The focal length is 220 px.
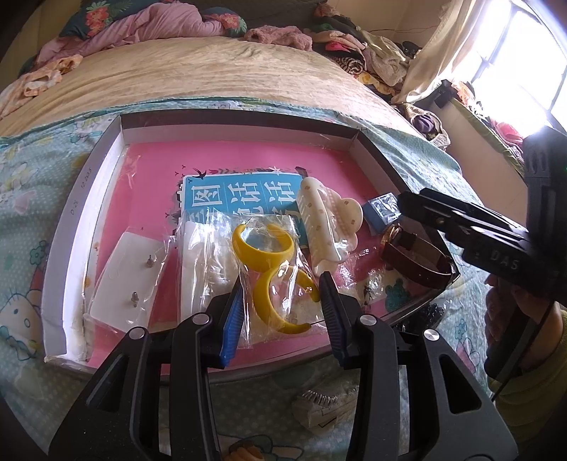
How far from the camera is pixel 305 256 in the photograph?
0.516ft

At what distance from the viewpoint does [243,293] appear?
10.1 cm

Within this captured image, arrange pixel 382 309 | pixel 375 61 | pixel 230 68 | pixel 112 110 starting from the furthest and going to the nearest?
pixel 375 61 → pixel 230 68 → pixel 112 110 → pixel 382 309

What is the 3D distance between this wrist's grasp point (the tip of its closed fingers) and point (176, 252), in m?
0.072

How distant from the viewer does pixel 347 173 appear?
25.1 centimetres

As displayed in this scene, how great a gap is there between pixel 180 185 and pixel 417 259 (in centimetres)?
22.4

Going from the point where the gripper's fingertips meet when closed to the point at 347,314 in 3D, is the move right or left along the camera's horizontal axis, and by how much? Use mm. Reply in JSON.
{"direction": "right", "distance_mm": 27}

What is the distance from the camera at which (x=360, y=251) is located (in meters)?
0.179

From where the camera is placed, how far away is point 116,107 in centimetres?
22.4

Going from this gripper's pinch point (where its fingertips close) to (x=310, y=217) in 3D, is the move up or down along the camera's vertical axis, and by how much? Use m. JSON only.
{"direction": "up", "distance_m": 0.041}

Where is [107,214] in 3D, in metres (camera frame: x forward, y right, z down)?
(0.133, -0.141, -0.009)

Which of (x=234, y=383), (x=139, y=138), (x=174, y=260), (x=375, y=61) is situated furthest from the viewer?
(x=375, y=61)

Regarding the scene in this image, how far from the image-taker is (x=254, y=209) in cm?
17.2

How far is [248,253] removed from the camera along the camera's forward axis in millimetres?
105

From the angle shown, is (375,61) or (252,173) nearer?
(252,173)

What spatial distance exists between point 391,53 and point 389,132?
4.758 feet

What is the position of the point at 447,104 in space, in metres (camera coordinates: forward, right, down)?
(1.217, 1.371, -1.015)

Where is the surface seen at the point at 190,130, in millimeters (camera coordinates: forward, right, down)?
(202, -99, -102)

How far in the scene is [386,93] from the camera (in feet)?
4.317

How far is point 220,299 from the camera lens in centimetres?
9.3

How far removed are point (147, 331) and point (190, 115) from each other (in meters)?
0.207

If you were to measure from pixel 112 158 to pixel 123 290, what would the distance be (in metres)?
0.136

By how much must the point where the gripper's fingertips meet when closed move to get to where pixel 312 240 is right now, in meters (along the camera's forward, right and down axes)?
(0.017, 0.020, -0.025)

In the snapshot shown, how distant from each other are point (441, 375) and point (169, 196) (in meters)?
0.197

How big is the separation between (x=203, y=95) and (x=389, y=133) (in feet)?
1.252

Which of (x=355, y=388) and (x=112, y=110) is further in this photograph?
(x=112, y=110)

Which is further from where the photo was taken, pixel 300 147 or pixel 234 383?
pixel 300 147
